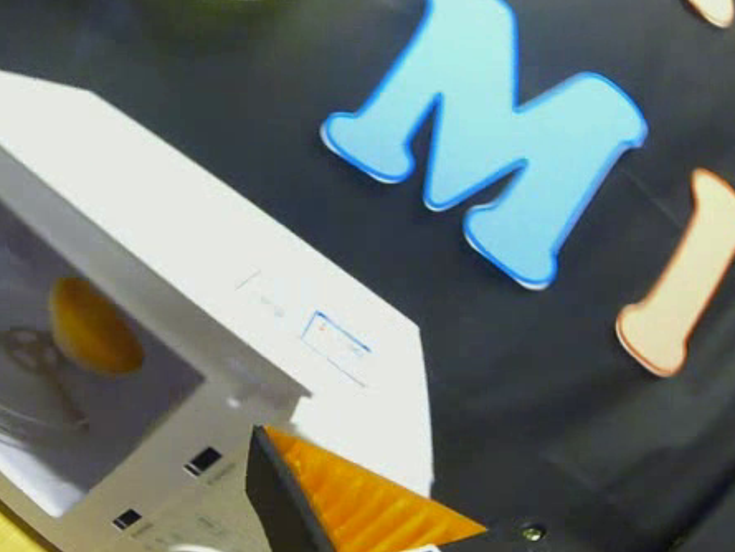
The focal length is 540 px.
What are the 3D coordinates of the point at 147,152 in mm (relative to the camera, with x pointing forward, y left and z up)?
(355, 159, 104)

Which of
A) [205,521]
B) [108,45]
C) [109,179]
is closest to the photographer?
[205,521]

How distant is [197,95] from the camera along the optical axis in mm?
532

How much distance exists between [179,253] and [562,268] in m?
0.49

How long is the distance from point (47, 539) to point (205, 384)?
0.21 metres

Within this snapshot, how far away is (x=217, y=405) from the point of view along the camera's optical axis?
0.21m

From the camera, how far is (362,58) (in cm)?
54.0

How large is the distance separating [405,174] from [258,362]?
413 millimetres

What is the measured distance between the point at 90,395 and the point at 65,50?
46.5 cm

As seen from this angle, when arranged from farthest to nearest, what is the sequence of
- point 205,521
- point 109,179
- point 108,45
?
point 108,45, point 109,179, point 205,521

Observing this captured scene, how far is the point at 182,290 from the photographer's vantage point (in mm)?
203

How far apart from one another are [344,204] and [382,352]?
29.3 centimetres

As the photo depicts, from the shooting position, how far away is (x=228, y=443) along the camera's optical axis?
20.8 centimetres

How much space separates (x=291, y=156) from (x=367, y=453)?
17.01 inches

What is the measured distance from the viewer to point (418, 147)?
573 mm

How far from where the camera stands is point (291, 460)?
13.1 cm

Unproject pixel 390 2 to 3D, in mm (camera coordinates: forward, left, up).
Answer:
(526, -56, 331)

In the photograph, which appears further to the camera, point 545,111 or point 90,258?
point 545,111

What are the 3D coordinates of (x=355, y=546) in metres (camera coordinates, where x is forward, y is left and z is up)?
(0.095, -0.004, -0.060)

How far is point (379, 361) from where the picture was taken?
302 millimetres

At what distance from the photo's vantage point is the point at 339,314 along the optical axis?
1.059 ft

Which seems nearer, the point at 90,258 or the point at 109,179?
the point at 90,258

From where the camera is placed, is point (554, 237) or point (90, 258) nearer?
point (90, 258)
